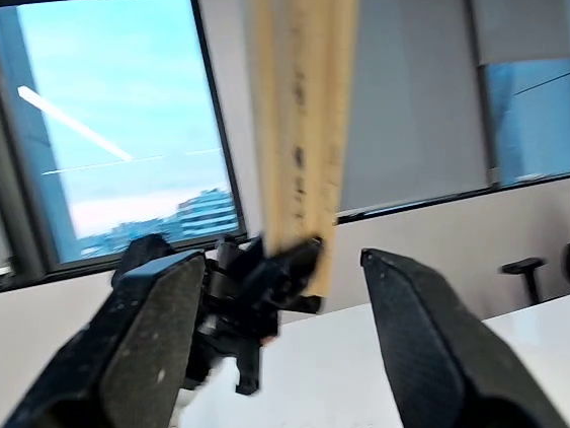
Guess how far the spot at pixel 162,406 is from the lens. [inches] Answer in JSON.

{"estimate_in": 2.8}

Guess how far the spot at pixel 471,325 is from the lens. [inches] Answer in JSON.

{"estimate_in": 2.3}

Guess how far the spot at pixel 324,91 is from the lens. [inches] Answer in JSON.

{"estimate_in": 5.0}

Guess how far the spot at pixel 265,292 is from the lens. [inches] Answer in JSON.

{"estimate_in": 6.3}

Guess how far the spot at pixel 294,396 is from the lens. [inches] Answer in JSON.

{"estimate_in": 22.0}

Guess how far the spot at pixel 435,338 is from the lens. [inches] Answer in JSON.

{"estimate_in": 2.3}

